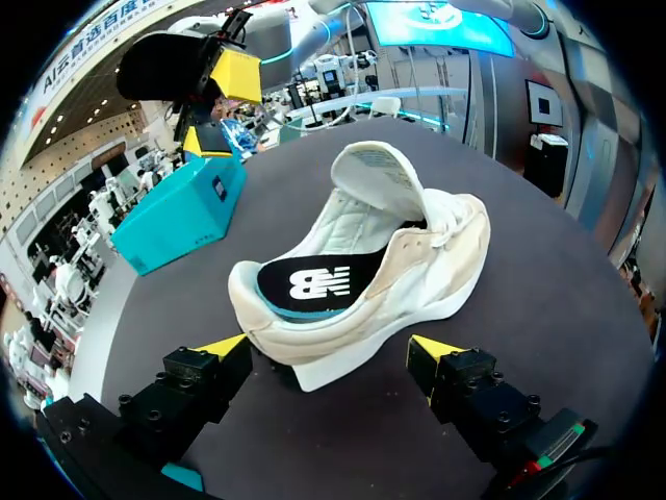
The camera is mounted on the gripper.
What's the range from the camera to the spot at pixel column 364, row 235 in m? 0.191
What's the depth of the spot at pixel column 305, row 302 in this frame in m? 0.141
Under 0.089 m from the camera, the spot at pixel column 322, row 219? No
